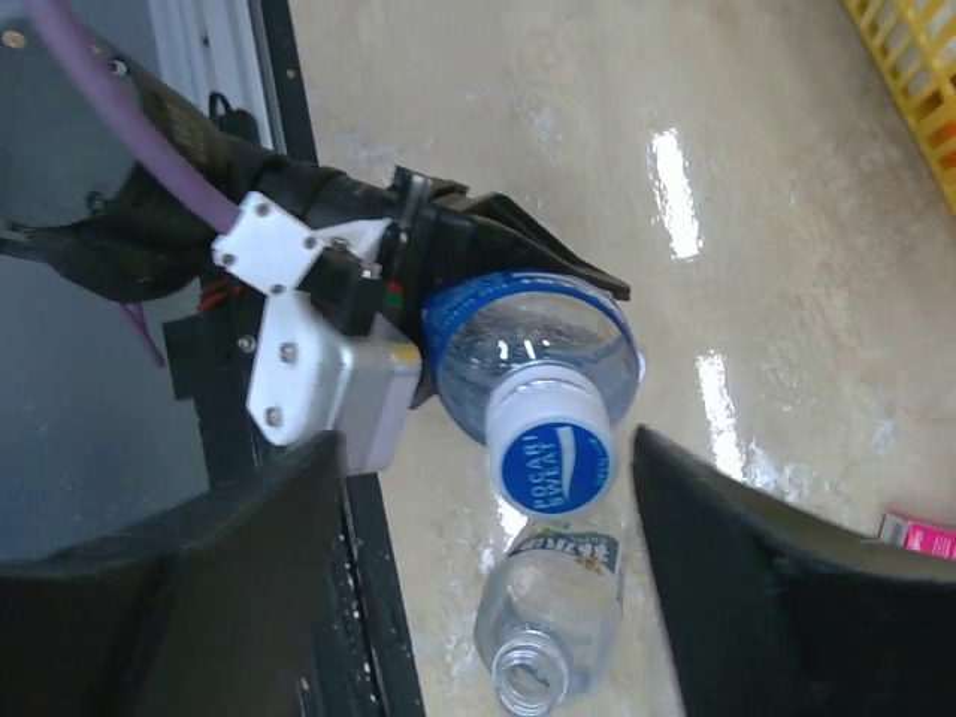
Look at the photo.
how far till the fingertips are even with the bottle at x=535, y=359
0.020 m
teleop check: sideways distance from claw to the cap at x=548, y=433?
right: 0.015 m
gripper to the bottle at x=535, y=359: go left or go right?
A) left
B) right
B
